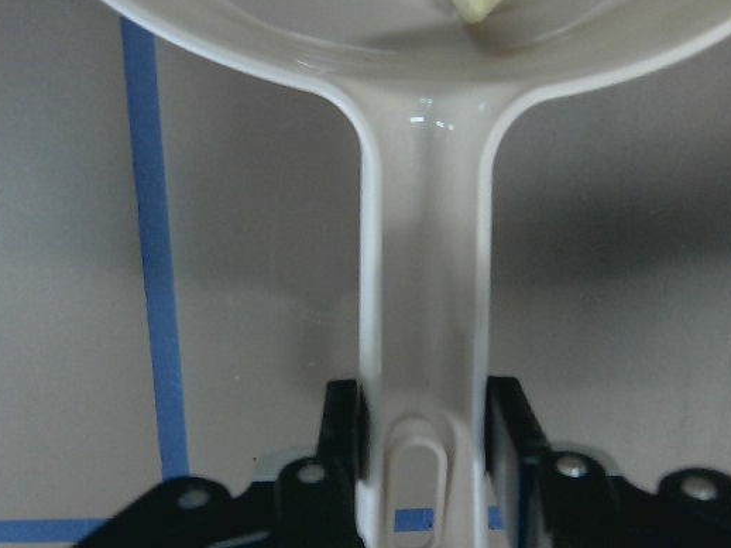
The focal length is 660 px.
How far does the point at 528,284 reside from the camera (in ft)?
0.742

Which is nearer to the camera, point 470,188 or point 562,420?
point 470,188

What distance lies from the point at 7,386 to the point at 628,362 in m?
0.217

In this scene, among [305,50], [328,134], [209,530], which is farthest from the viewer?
[328,134]

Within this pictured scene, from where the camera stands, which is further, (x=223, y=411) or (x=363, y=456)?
(x=223, y=411)

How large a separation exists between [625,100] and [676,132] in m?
0.020

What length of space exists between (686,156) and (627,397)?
8.8cm

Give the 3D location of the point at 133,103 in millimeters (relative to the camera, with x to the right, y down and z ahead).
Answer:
(-73, -53, 206)

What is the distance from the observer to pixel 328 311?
0.226 meters

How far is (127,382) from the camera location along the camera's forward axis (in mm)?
230

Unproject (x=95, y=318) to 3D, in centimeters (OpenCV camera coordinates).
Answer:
(-9.1, 1.5, 22.4)

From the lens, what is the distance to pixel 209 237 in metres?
0.218

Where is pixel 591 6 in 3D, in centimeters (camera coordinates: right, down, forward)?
(6.9, -8.1, 19.6)

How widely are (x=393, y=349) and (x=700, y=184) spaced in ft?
0.422

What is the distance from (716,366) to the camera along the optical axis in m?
0.237

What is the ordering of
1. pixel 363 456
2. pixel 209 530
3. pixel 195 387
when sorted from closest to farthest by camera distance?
1. pixel 209 530
2. pixel 363 456
3. pixel 195 387

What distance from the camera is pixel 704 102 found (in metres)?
0.212

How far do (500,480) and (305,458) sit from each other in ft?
0.149

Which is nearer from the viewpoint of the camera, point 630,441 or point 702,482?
point 702,482

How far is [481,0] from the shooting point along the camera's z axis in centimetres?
18.4

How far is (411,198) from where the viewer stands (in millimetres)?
163

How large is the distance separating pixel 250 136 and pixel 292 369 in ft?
0.265

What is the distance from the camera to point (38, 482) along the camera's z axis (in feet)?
0.784
